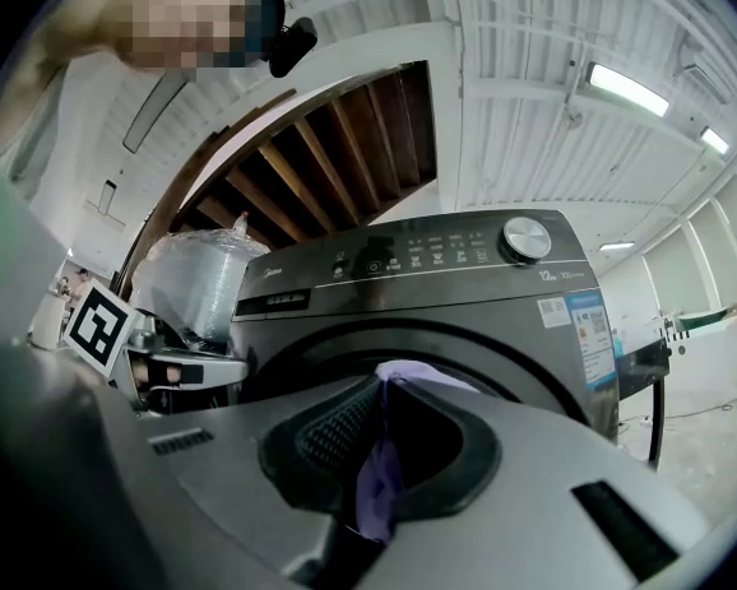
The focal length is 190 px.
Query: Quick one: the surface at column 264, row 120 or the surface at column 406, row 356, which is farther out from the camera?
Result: surface at column 264, row 120
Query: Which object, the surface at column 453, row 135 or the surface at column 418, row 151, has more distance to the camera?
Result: surface at column 418, row 151
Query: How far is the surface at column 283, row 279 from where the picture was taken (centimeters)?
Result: 29.6
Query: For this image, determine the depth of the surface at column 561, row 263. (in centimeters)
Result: 16.8
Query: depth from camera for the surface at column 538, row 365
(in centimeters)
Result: 14.5
